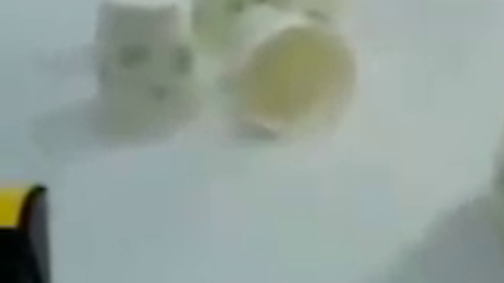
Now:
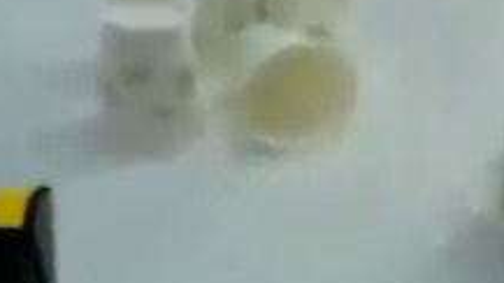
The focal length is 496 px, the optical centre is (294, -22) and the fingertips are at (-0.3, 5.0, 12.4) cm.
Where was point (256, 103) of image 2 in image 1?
[253, 85]
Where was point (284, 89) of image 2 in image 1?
[281, 71]
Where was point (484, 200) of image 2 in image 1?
[481, 186]
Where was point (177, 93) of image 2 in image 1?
[174, 74]
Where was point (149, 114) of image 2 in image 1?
[146, 95]
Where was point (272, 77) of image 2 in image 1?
[270, 59]
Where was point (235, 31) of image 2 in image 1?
[235, 13]
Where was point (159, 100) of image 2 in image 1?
[155, 81]
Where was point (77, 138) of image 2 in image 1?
[74, 119]
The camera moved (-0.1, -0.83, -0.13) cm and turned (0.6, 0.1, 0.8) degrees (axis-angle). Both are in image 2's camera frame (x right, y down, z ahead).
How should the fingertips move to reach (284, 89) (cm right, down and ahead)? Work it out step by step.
In image 1: (281, 71)
Lens distortion: too large to triangulate
Estimated depth ≈ 29.9 cm
Right of the camera = (x − centre x) × depth / focal length = (284 − 294) × 29.9 / 496 = -0.6 cm
Down from the camera = (y − centre y) × depth / focal length = (89 − (-22)) × 29.9 / 496 = 6.7 cm
From the fingertips = (right, down, depth) − fingertips = (-0.6, 6.7, 29.9) − (-0.3, 5.0, 12.4) = (-0.3, 1.7, 17.5) cm
Would the fingertips close on that exact spot? no
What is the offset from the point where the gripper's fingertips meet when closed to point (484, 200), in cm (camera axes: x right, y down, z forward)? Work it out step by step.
In image 1: (481, 186)
Lens distortion: too large to triangulate
Estimated depth ≈ 26.9 cm
Right of the camera ≈ 11.7 cm
Down from the camera ≈ 13.8 cm
From the fingertips = (right, down, depth) − fingertips = (11.7, 13.8, 26.9) − (-0.3, 5.0, 12.4) = (12.0, 8.8, 14.5) cm
Would the fingertips close on that exact spot? no
